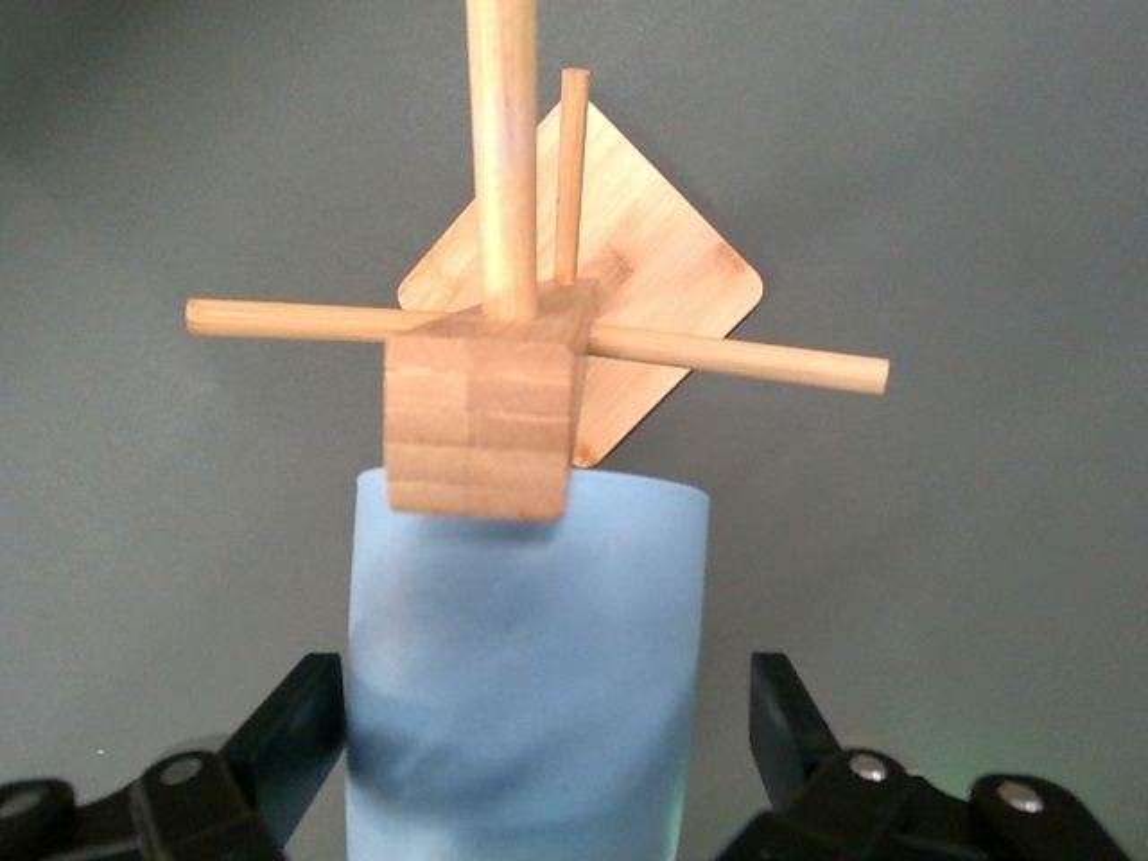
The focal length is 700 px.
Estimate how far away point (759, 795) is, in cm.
50.2
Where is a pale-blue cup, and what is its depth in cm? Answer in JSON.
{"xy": [524, 662], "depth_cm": 12.2}
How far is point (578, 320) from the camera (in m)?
0.15
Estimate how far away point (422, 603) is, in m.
0.12
